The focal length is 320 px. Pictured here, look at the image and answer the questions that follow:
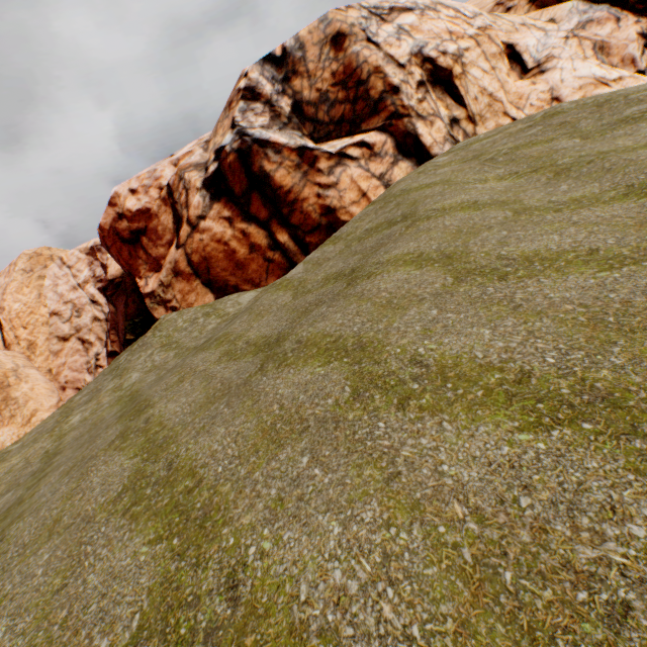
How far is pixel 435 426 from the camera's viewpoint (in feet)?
10.9

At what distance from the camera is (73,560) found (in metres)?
4.25

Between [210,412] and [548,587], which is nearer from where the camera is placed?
[548,587]

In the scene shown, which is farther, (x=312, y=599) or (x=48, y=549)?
(x=48, y=549)

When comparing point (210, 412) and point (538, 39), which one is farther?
point (538, 39)

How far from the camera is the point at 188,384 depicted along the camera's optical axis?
868 cm

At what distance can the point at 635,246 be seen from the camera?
4742 millimetres

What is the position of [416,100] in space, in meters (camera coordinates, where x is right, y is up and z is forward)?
(5.21, 12.56, 18.23)

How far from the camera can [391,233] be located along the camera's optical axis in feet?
34.7

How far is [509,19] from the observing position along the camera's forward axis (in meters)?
25.1

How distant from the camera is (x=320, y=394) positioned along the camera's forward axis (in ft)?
15.4

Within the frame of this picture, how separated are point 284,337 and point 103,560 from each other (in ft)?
16.0

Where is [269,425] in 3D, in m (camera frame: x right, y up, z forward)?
(-0.78, -1.47, 4.68)

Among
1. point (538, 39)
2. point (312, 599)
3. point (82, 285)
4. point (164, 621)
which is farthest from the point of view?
point (82, 285)

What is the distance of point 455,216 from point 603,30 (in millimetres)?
30477

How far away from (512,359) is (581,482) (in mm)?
1604

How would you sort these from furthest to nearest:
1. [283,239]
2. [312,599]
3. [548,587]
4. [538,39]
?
1. [538,39]
2. [283,239]
3. [312,599]
4. [548,587]

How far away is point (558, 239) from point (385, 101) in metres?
16.5

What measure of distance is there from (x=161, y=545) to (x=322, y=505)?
2.09 metres

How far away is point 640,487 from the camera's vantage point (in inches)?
84.0

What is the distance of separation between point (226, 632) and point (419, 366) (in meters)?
3.24

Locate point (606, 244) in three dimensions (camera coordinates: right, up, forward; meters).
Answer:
(4.42, 1.24, 5.06)

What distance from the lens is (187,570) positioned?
3156 millimetres
